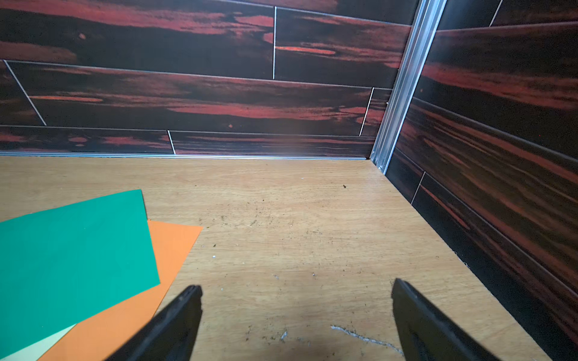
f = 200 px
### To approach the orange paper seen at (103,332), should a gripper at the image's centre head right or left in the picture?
Left.

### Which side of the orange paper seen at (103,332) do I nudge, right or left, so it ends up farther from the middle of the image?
Right.

